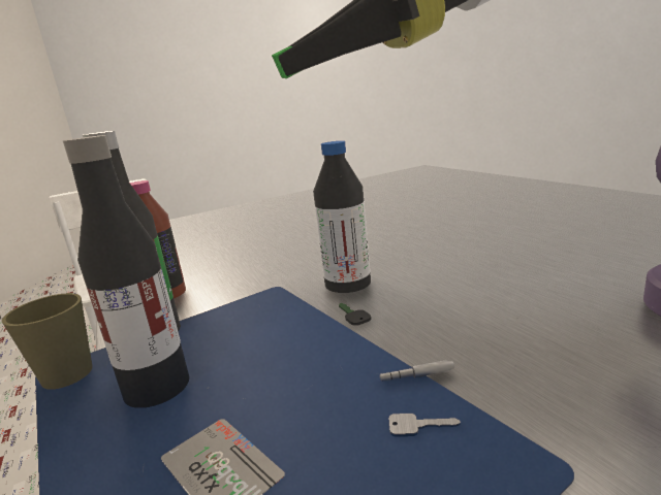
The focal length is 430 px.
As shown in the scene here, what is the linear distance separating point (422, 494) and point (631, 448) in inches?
5.73

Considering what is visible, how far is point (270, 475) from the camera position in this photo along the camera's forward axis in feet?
0.976

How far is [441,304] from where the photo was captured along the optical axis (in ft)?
1.654

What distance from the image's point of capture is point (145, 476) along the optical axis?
31.0cm

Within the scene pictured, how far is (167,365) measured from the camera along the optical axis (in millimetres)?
383

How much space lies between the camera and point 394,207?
36.72 inches

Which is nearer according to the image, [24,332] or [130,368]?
[130,368]

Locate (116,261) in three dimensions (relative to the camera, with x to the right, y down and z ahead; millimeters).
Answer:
(-168, 11, 340)

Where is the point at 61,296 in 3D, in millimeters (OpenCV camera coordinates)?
(-280, 51, 451)

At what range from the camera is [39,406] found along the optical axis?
1.317 ft

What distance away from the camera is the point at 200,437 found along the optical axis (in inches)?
13.36

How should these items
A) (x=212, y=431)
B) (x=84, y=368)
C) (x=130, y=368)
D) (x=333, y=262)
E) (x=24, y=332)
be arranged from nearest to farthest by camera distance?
(x=212, y=431)
(x=130, y=368)
(x=24, y=332)
(x=84, y=368)
(x=333, y=262)

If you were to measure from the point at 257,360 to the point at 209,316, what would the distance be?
0.438ft

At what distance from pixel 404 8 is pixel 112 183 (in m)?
0.256

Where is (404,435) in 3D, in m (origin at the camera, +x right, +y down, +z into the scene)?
(0.054, 0.138, 0.318)

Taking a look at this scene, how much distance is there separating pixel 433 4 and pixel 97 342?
0.492 m

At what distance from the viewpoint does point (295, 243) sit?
775 mm

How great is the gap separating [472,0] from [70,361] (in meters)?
0.490

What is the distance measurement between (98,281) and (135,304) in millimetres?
34

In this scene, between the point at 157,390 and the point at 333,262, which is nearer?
the point at 157,390

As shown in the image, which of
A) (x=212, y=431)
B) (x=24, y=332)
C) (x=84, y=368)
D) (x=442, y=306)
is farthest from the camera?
(x=442, y=306)

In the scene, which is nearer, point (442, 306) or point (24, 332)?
point (24, 332)

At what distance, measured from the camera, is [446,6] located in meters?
0.343
